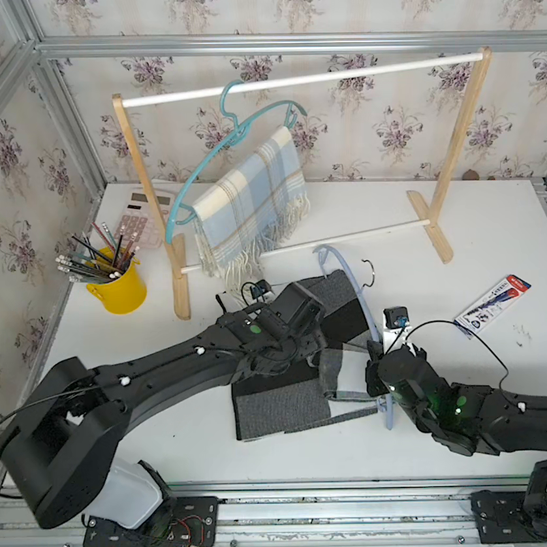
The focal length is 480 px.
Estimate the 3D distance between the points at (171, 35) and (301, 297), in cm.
64.1
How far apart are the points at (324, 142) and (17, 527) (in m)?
0.948
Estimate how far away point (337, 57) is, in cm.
102.9
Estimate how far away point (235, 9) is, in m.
0.943
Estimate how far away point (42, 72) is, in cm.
98.2
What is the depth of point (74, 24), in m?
0.957
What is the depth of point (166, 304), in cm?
100.1
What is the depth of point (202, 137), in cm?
117.0
